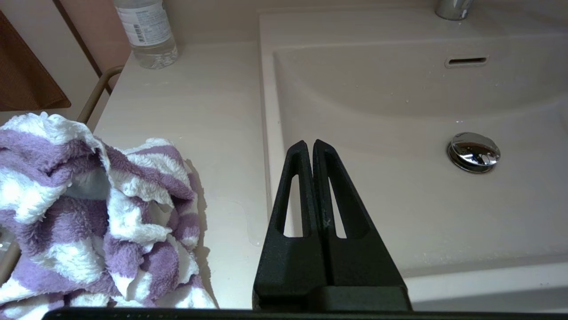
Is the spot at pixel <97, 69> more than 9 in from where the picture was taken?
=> yes
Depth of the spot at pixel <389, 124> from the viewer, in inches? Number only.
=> 17.8
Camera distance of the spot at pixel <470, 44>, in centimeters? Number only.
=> 42.1
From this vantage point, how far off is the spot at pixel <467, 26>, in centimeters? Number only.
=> 43.6
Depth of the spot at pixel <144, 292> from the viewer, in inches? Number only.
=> 7.0
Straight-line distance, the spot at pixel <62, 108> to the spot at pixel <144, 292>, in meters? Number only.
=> 0.637
